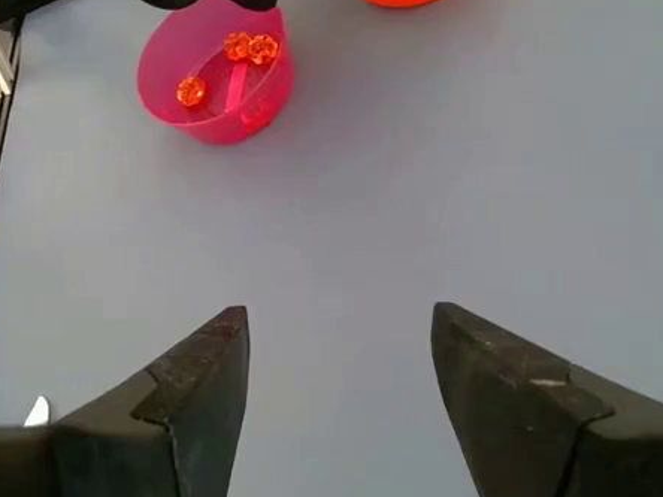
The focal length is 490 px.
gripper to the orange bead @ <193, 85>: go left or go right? From what I can see, left.
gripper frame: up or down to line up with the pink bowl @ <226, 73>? To aim directly at the pink bowl @ <226, 73>, the end effector must shift, in its own frame, up.
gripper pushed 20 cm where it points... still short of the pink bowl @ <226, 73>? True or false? true
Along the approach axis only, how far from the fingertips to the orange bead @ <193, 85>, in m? Roughly 0.306 m ahead of the tips.
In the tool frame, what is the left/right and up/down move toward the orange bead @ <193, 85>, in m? The gripper should go 0.085 m to the left and 0.044 m up.
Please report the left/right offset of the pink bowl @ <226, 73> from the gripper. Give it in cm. Looks like 6.0 cm to the left.
